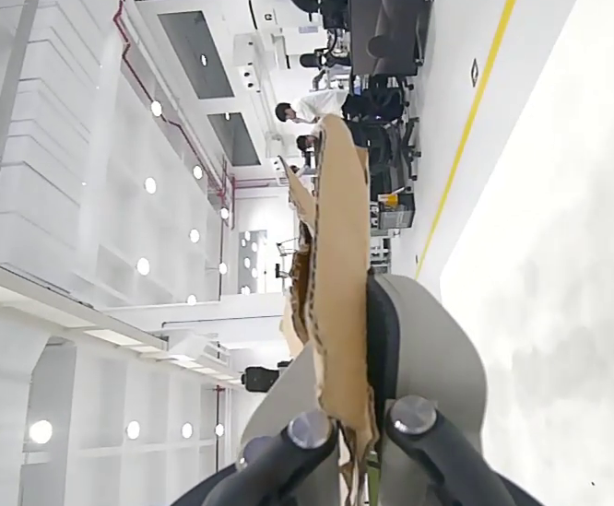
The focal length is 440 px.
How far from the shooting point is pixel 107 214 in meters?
6.067

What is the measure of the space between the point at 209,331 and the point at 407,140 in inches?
138.02

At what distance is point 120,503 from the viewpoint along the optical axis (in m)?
5.179

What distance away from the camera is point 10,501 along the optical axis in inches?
165.74

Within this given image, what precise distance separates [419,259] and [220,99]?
207.67 inches

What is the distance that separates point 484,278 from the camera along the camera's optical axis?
551 millimetres

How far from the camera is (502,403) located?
50.1cm

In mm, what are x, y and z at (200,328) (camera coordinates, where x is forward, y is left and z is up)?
(5726, 1319, -957)

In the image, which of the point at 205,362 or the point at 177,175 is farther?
the point at 177,175

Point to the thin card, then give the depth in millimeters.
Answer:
(340, 252), 113 millimeters

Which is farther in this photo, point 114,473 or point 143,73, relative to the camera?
point 143,73

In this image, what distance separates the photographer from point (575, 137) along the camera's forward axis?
325 mm

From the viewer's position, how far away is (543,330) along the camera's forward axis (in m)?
0.388

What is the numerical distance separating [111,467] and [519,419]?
5.859m

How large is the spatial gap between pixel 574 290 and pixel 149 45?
306.22 inches

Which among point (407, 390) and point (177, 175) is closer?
point (407, 390)

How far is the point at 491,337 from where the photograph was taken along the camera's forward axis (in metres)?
0.533

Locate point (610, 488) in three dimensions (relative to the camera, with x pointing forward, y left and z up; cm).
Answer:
(27.8, -23.1, -18.0)
